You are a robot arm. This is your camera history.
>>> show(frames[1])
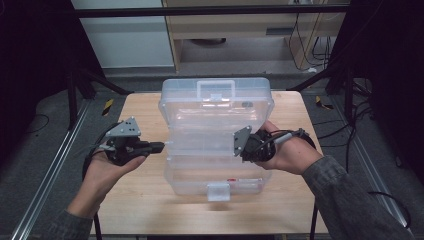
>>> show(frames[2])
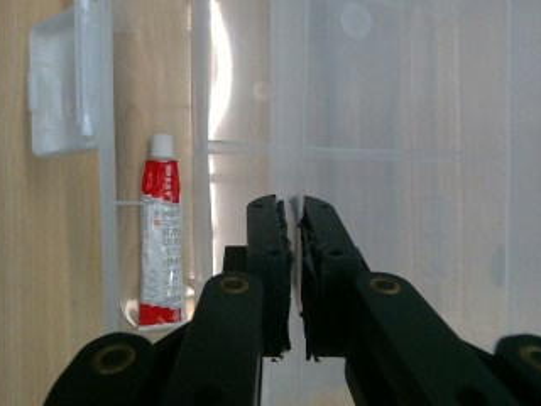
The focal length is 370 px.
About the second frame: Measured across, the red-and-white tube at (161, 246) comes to 25 millimetres.
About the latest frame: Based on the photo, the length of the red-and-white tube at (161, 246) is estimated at 123 millimetres.
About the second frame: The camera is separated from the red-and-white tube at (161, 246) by 232 millimetres.
